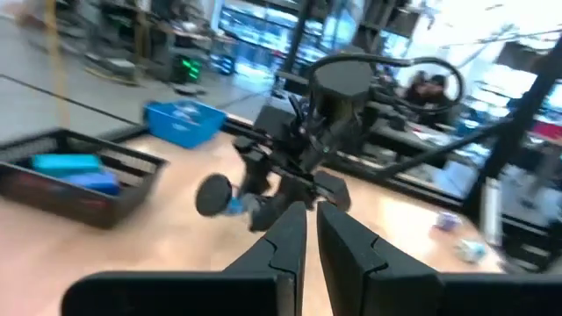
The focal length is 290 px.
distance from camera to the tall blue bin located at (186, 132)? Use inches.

About 21.5 inches from the camera.

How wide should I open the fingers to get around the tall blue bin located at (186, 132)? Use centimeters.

14.6 centimeters

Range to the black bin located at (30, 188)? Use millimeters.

291 millimeters from the camera.

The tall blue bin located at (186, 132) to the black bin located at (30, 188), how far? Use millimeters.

About 278 millimeters apart.

